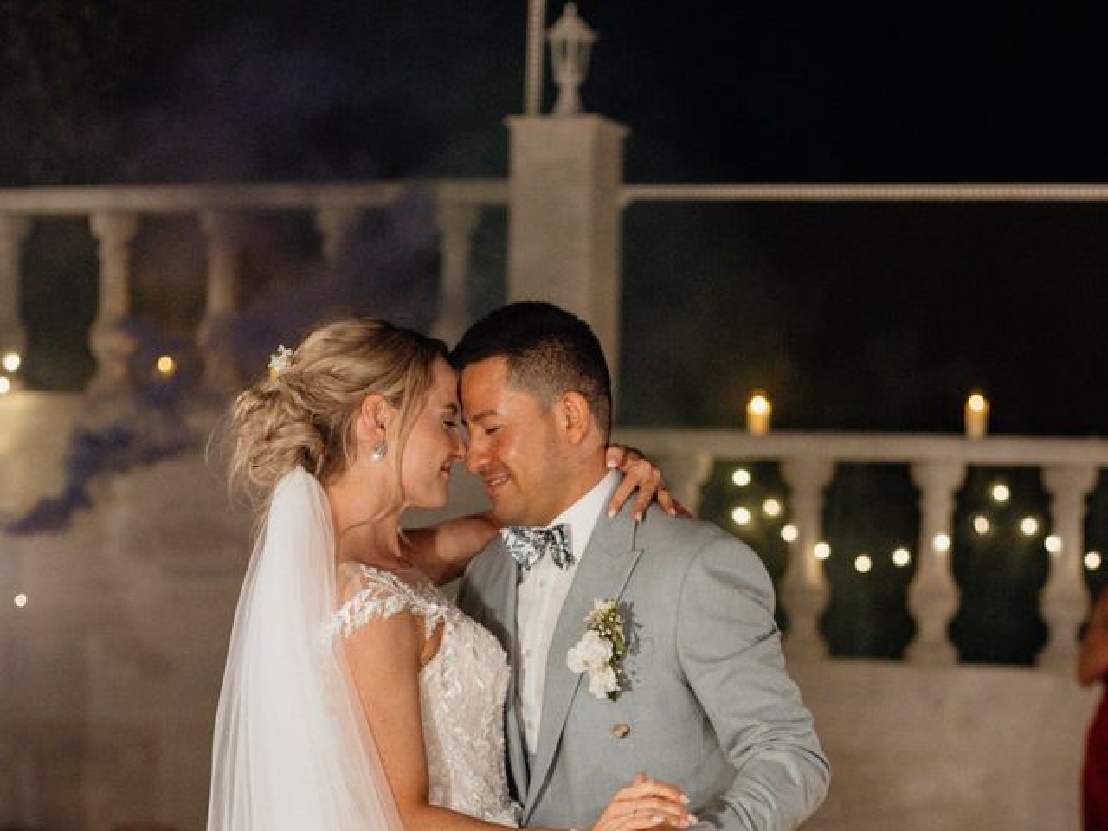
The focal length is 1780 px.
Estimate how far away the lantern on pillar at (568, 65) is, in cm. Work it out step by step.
Edge pixels: (571, 2), (571, 115)
Real span ~ 33.3 cm
Span in the image = 115 - 2 = 113 px
Distance = focal length * real span / span in the image = 1780 * 33.3 / 113 = 524.5 cm
